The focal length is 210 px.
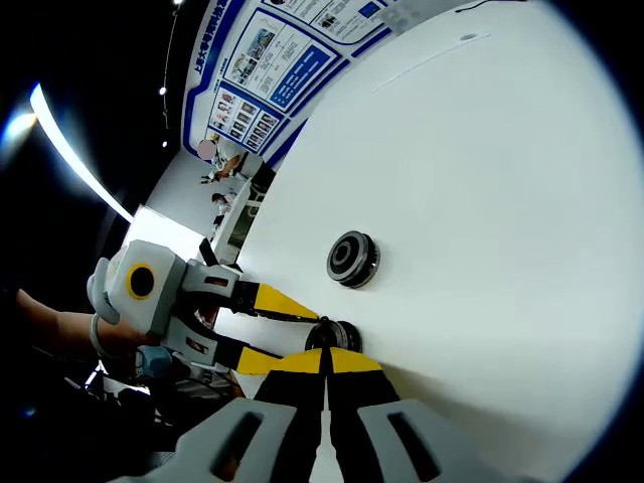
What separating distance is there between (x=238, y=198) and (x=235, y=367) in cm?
197.7

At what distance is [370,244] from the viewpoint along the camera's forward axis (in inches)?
6.05

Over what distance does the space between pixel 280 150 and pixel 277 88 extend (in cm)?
111.2

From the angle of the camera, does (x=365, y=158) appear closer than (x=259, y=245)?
Yes

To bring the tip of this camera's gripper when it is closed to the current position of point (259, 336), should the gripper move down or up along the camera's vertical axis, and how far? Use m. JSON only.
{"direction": "down", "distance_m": 0.057}

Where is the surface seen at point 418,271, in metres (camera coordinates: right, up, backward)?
(0.058, -0.014, -0.125)

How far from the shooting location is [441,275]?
11.0 centimetres

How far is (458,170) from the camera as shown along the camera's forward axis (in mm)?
126

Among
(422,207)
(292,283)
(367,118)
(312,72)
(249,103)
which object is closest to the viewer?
(422,207)

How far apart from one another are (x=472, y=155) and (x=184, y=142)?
15.012 ft

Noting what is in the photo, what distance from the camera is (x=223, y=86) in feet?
6.255

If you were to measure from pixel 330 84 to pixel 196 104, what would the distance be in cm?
209.1

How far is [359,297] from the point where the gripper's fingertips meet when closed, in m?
0.045

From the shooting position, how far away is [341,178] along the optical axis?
0.887ft

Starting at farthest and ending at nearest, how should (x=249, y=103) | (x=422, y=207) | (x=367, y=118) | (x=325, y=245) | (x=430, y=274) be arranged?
1. (x=249, y=103)
2. (x=367, y=118)
3. (x=325, y=245)
4. (x=422, y=207)
5. (x=430, y=274)

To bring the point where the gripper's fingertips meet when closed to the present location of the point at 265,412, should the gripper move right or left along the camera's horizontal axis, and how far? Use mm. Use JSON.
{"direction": "left", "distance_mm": 22}

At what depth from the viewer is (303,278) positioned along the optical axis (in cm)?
23.5

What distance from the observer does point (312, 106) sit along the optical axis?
2.114 meters

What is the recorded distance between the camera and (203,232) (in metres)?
3.514

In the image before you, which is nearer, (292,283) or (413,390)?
(413,390)

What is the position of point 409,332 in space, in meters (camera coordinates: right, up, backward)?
(0.048, -0.048, -0.111)

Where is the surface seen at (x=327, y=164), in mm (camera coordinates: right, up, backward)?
(3, 141, -336)

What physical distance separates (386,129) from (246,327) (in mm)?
358

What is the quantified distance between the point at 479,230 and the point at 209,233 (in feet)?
13.625

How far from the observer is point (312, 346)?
0.457 feet

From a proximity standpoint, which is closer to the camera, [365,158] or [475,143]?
[475,143]

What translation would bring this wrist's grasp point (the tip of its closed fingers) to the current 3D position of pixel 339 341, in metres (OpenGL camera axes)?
(0.005, 0.003, -0.001)
